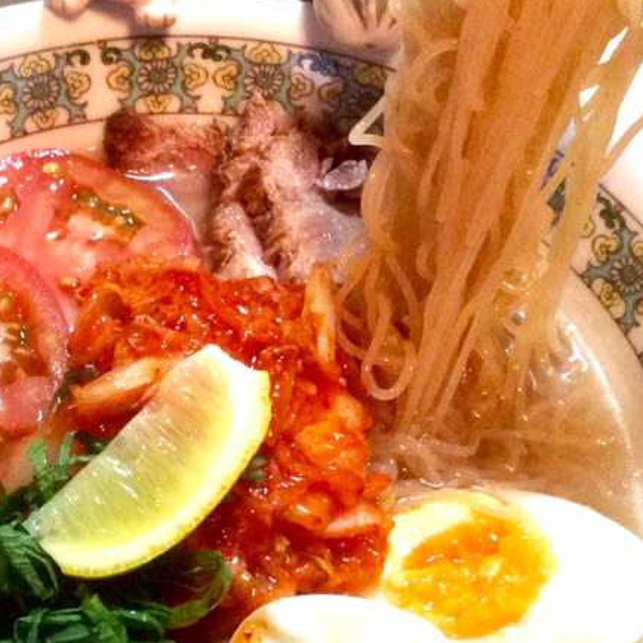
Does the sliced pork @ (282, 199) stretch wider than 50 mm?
nope

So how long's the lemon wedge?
43 mm

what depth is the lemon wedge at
210 mm

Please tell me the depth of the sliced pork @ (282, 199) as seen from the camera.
281 mm

